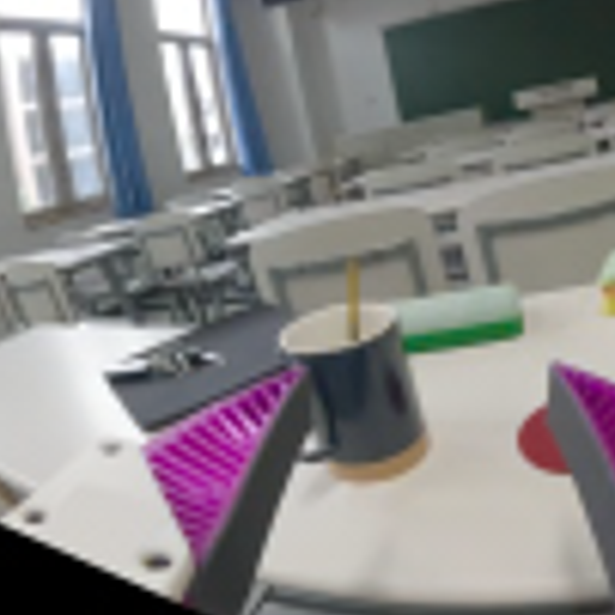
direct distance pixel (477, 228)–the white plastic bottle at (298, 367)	Not found
the dark cup range from camera	30 centimeters
line length pixel (51, 112) to pixel (57, 149)	28 centimeters
